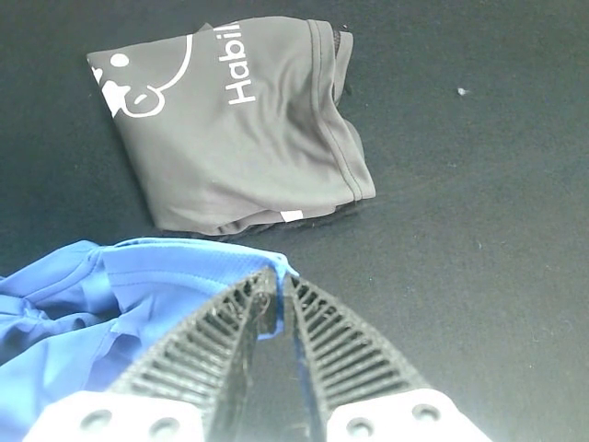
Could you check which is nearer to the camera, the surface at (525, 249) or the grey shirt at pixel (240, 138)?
the grey shirt at pixel (240, 138)
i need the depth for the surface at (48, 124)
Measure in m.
~0.312 m
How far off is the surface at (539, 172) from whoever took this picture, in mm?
~372 mm
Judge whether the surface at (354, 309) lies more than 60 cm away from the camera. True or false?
false
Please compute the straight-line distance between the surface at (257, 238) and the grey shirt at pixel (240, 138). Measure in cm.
~7.8 cm
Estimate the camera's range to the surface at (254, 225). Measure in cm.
~32.0 cm
